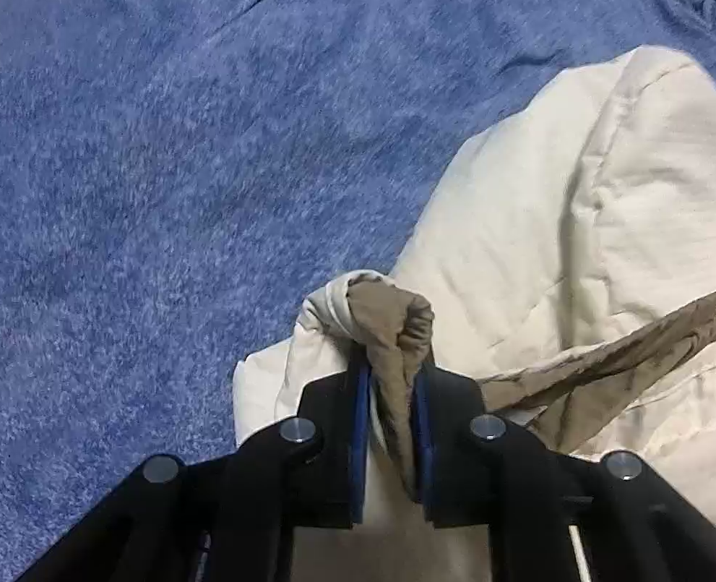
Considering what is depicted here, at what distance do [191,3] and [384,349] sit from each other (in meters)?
0.398

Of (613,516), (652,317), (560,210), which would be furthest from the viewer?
(560,210)

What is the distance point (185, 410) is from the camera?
7.66 inches

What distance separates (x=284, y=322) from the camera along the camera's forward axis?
0.713ft

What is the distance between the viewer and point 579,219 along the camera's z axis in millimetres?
180

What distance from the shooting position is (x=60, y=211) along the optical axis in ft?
0.694

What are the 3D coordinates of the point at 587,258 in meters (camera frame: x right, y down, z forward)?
(0.098, -0.012, 0.173)

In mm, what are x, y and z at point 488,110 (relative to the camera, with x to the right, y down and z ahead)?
(96, -133, 301)

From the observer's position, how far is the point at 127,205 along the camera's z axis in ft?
0.729

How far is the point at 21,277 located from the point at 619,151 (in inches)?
12.69

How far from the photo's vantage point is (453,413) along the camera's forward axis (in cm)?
8.8

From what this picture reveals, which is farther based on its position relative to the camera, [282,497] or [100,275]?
[100,275]

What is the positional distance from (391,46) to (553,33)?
18.0 cm

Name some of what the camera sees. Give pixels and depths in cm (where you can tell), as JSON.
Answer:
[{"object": "cream garment", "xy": [647, 222], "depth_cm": 17.4}, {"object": "blue blanket", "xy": [141, 122], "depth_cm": 23.4}, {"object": "tan band", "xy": [684, 325]}]

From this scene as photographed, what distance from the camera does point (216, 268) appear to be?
22.3 cm

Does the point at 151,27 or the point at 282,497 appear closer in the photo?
the point at 282,497

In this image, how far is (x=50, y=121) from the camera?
9.39 inches

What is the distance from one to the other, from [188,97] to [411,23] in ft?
0.610
